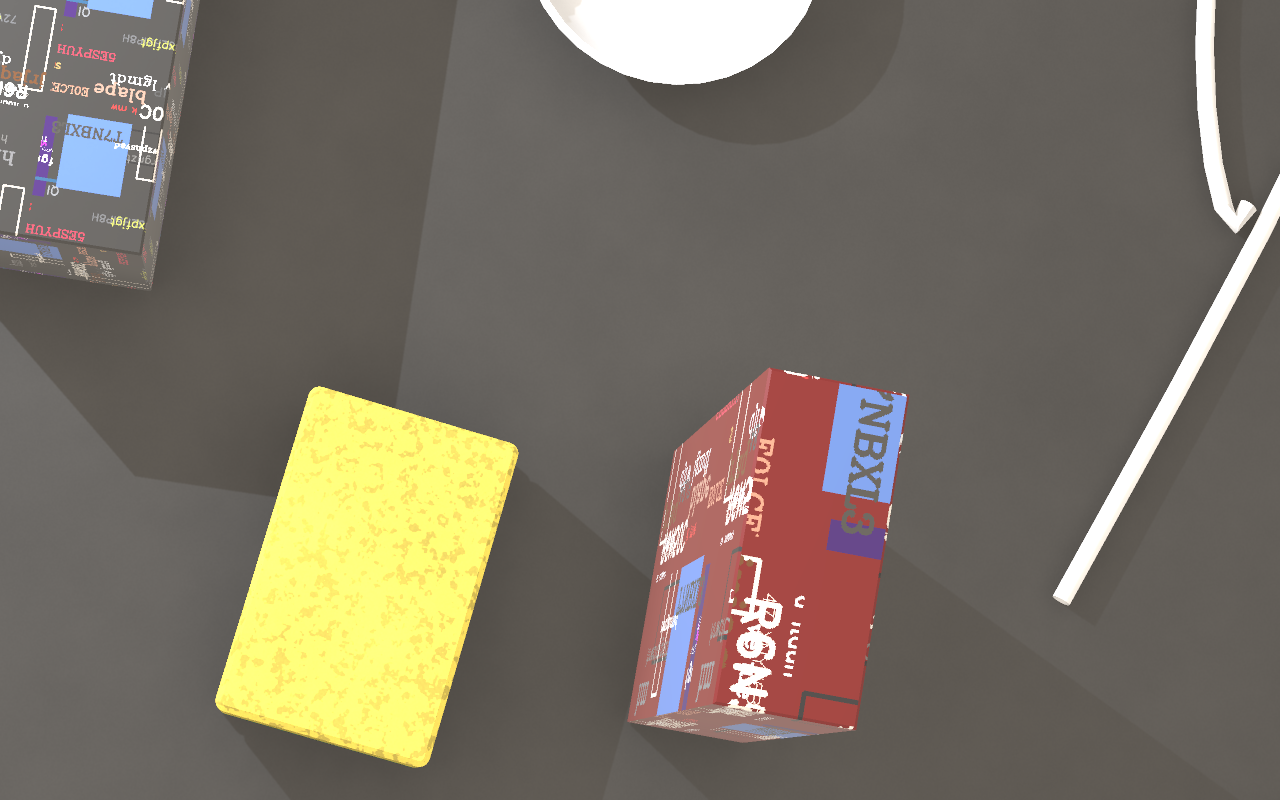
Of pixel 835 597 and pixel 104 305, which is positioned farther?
pixel 104 305

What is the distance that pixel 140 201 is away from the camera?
87.3 centimetres

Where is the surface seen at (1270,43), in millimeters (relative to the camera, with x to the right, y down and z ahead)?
(232, -131, 1000)

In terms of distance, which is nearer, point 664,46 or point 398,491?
point 398,491

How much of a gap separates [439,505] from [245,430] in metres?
0.08

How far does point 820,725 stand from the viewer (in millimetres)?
758

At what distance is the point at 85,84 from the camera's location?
0.88m

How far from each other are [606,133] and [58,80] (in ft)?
0.64

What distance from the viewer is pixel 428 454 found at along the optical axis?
902 millimetres

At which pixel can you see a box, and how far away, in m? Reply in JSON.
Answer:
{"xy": [771, 562], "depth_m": 0.754}

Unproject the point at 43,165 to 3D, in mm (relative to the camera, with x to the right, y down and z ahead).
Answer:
(-191, -75, 871)

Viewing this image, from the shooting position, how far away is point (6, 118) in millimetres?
872

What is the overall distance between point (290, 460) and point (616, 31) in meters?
0.20

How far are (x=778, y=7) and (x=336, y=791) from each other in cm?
31.5

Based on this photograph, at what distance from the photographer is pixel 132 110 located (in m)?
0.88

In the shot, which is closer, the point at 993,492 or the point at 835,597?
the point at 835,597

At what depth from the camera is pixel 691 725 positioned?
882 mm

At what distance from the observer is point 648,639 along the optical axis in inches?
36.17
